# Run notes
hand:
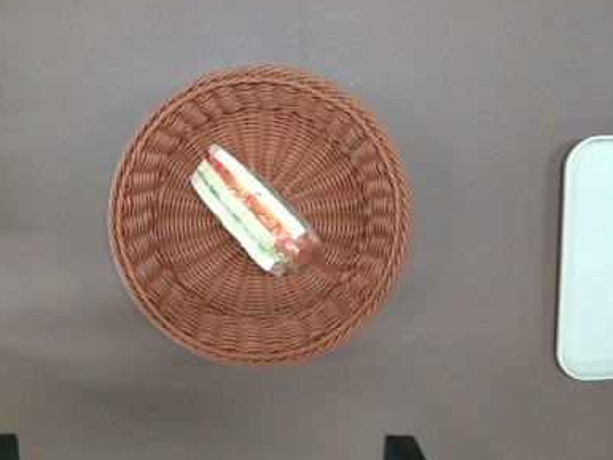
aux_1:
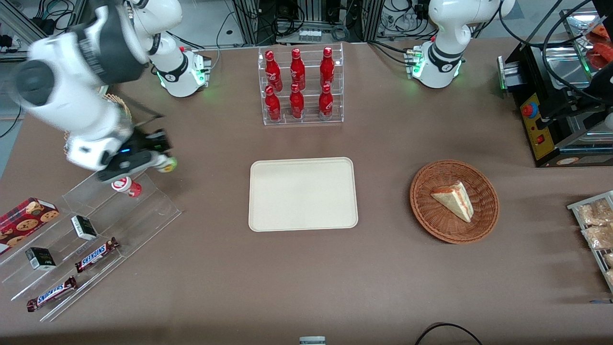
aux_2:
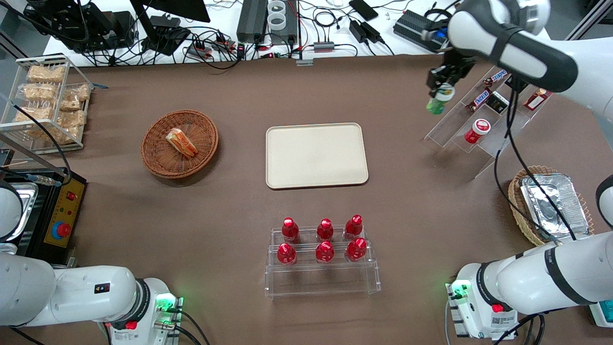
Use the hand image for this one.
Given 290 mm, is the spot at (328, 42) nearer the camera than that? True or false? false
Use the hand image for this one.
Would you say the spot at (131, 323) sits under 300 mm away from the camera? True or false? false
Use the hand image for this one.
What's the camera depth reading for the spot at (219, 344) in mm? 591 mm
